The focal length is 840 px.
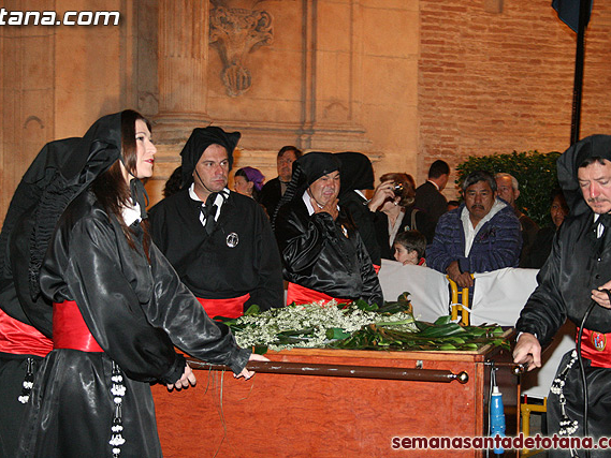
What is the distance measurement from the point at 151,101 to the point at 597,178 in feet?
24.4

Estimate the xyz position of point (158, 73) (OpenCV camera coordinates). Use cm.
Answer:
(-181, -192, 1030)

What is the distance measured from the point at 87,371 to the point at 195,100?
7.13m

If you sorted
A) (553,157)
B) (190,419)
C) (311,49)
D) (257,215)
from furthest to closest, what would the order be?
(311,49) > (553,157) > (257,215) > (190,419)

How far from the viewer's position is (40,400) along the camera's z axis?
346cm

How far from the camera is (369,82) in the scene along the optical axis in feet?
37.5

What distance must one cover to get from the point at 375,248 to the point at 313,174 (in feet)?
2.95

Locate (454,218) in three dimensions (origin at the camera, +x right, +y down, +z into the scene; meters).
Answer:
(1.23, -0.09, 6.91)

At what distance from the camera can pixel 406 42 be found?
11.6 metres

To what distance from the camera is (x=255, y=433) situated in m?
4.12

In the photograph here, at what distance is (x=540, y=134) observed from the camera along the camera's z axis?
13.5m

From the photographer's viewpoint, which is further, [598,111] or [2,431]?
[598,111]

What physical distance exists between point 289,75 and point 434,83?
2.78 metres

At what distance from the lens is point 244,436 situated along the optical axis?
4.14 meters

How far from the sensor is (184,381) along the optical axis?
139 inches

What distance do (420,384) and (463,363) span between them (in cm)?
23

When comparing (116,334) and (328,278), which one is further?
(328,278)

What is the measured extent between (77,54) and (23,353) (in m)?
6.35

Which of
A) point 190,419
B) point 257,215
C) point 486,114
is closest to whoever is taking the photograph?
point 190,419

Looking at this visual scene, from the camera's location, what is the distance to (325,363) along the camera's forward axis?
4028 mm

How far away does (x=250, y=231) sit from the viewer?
5206 mm

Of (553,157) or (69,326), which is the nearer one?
(69,326)

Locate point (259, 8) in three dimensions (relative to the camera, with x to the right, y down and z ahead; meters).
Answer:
(-0.62, -2.96, 11.18)
